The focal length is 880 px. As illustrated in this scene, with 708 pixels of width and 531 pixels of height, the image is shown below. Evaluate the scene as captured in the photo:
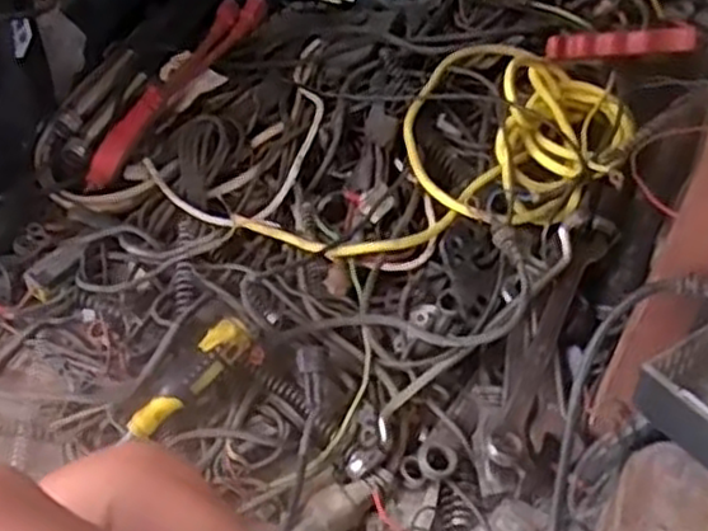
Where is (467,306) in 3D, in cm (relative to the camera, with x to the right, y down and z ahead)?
(7.0, 2.6, 56.3)

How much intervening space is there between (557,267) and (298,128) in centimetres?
23.2

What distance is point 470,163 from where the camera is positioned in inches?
25.35

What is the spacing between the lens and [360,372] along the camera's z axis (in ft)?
1.801

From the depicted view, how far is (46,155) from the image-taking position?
670mm

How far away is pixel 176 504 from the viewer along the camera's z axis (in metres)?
0.128

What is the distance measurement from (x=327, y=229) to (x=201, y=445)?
0.599 ft

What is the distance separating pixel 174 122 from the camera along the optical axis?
2.209ft

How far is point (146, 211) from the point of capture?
624mm

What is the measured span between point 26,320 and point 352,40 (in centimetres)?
34.8

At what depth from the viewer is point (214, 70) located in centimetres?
72.1

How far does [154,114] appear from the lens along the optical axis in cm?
66.2

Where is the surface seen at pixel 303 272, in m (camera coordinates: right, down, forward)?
(-0.035, 0.005, 0.593)

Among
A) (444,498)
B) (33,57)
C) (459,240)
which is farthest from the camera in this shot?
(33,57)

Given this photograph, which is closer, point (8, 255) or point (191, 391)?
point (191, 391)

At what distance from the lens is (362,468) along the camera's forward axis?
0.506 metres

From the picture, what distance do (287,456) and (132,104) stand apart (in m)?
0.314

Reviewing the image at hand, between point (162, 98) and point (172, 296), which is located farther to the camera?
point (162, 98)

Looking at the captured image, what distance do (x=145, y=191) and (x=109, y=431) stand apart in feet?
0.621

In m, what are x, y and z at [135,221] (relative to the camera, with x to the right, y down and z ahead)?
(-0.157, -0.032, 0.619)

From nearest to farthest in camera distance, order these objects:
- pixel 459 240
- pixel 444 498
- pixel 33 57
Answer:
pixel 444 498, pixel 459 240, pixel 33 57

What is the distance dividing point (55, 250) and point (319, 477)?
0.257 meters

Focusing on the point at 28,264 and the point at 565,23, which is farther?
the point at 565,23
